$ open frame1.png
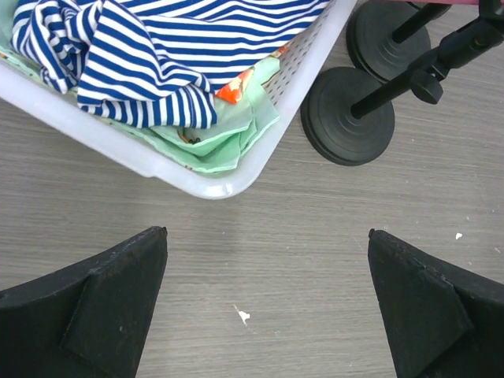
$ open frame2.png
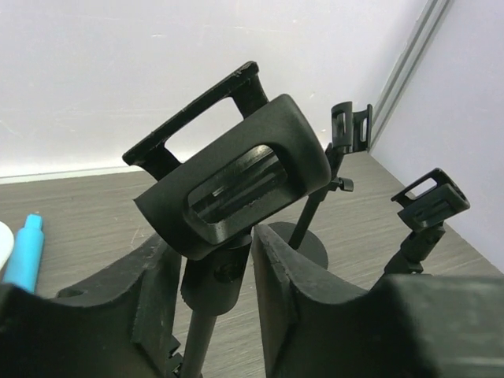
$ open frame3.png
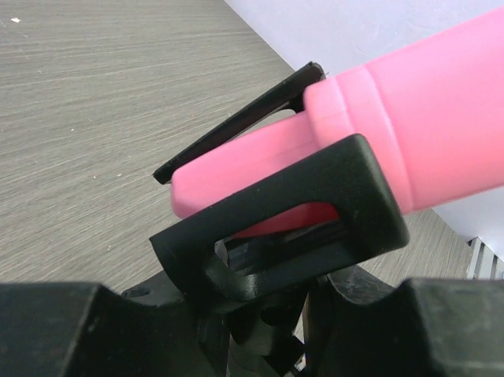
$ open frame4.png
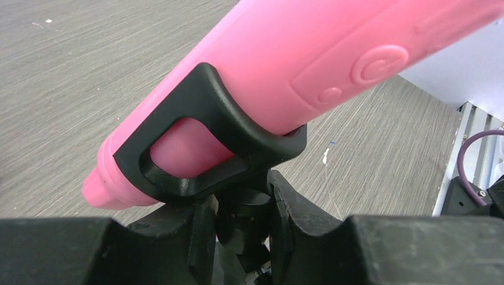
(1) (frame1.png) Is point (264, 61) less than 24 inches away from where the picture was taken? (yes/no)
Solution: yes
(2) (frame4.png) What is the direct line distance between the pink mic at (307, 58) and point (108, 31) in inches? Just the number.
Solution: 18.2
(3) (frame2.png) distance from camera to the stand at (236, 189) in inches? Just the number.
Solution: 3.6
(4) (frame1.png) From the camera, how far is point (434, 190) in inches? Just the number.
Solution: 15.7
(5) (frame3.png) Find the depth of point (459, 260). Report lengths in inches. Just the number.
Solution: 20.0
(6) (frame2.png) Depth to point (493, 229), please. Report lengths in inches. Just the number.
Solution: 24.3
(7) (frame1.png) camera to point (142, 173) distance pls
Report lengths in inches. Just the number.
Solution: 8.8
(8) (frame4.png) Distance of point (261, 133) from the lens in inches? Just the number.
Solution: 2.5
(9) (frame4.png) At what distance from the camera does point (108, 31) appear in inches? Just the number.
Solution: 16.5
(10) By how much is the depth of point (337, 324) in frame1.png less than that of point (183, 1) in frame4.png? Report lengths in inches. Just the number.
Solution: 6.3
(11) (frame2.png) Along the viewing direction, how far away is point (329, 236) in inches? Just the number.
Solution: 21.9
